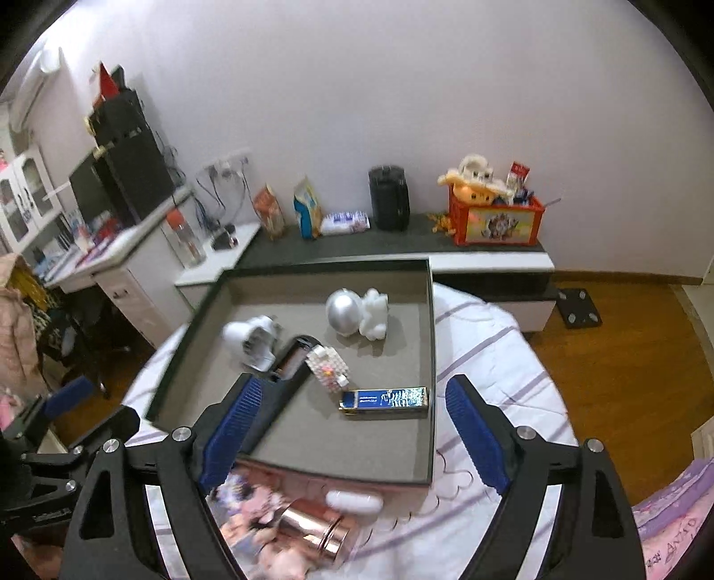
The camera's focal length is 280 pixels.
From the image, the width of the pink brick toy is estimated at 2.8 cm.
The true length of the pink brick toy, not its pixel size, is 4.6 cm.
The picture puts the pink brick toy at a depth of 23.1 cm.
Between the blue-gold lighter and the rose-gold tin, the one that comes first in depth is the rose-gold tin.
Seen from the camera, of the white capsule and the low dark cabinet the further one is the low dark cabinet.
